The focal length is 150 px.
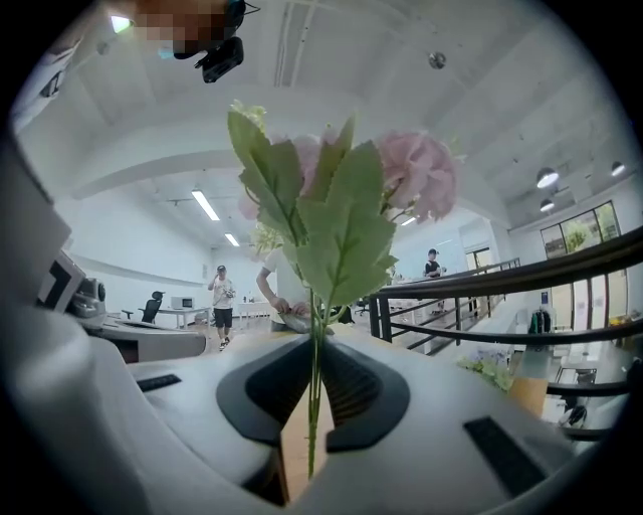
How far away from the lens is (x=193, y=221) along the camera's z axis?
139.68 inches

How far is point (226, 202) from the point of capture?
10.293 feet

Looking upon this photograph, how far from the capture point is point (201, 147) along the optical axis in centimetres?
82.7

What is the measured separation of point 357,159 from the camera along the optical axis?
0.082 m

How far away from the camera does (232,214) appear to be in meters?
3.758

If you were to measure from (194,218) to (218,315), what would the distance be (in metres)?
2.803

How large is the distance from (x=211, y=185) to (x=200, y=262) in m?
3.279

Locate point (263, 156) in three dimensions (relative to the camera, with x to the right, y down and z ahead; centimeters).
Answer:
(-3.9, -6.9, 8.9)

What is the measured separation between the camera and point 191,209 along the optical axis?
3.023 metres

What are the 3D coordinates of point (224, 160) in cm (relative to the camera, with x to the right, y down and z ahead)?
(-76.3, -76.1, 96.3)

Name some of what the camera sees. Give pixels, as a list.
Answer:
- thin green stems [312, 413]

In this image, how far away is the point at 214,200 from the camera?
9.615 feet

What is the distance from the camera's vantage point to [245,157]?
0.089m

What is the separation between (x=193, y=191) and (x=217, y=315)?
2.344m

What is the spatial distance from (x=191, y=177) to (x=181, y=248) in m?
2.478
